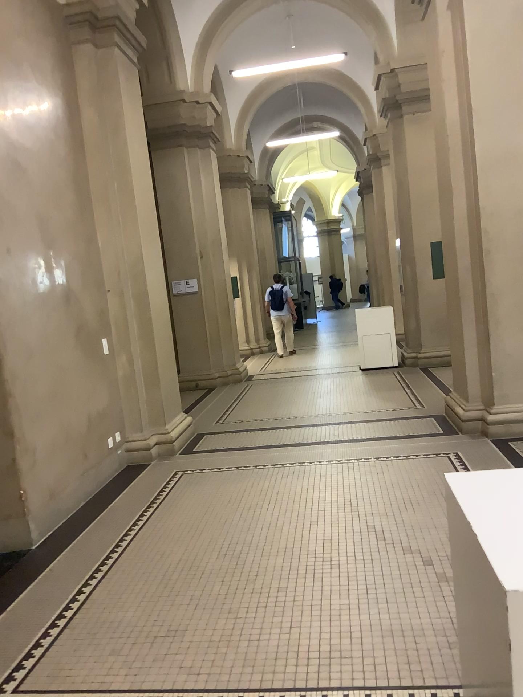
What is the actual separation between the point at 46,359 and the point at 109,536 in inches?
53.6

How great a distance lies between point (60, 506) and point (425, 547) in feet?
8.66

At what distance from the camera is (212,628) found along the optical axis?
2.67m

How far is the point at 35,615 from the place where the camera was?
295 centimetres

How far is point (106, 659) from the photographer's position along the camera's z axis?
2.55 meters

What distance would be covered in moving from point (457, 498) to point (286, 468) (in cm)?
355

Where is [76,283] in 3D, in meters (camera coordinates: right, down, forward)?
(-1.56, -0.49, 4.93)

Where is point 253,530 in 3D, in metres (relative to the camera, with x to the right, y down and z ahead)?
(-0.04, 1.21, 3.70)

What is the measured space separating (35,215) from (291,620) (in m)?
3.29

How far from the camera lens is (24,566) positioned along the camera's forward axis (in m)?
3.56

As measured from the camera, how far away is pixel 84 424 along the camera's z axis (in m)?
4.81

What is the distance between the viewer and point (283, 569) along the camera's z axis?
10.3ft

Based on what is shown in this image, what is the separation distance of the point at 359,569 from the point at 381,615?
1.44ft

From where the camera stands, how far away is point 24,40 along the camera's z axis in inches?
171

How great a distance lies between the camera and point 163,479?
4.93 m

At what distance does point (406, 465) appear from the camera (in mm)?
4578

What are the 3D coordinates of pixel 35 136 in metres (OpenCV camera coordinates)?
(-1.72, -1.57, 4.44)
